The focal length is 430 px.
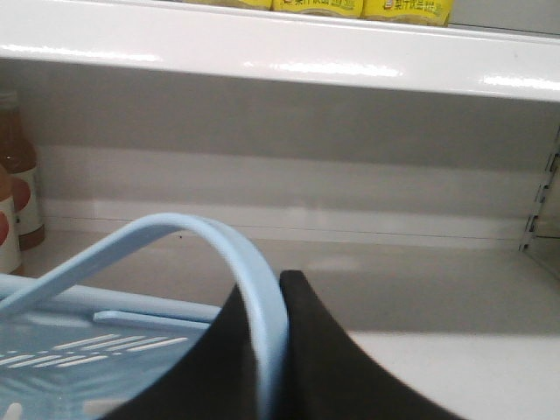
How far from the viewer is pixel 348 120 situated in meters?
0.567

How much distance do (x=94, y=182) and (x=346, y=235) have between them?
35.9 cm

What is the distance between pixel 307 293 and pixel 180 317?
11.9 centimetres

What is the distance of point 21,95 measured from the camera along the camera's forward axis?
0.518m

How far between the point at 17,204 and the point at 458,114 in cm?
55.7

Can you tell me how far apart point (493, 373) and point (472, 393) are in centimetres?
4.3

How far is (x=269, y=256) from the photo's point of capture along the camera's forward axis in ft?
1.881

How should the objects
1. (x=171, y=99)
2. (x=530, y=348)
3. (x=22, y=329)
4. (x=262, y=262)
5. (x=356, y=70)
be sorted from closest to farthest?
1. (x=262, y=262)
2. (x=22, y=329)
3. (x=356, y=70)
4. (x=530, y=348)
5. (x=171, y=99)

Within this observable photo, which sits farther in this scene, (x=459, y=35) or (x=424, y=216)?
(x=424, y=216)

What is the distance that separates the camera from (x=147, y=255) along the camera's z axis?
54.3cm

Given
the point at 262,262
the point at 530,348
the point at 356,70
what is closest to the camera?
the point at 262,262

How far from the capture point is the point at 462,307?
0.513 meters

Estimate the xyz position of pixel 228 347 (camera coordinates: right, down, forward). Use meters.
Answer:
(-0.008, 0.028, 0.077)

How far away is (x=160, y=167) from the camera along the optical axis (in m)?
0.574

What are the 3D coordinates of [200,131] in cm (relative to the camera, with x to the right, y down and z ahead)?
(-9.3, -7.6, 55.5)

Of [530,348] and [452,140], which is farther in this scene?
[452,140]

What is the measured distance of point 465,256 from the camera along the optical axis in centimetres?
63.0

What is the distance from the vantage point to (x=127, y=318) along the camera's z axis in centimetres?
19.8

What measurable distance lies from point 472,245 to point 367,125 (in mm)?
259

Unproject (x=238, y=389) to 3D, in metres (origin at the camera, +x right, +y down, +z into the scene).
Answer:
(-0.005, 0.029, 0.064)

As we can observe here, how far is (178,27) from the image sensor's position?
18.7cm

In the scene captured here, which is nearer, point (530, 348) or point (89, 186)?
point (530, 348)

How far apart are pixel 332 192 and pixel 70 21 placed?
1.522ft
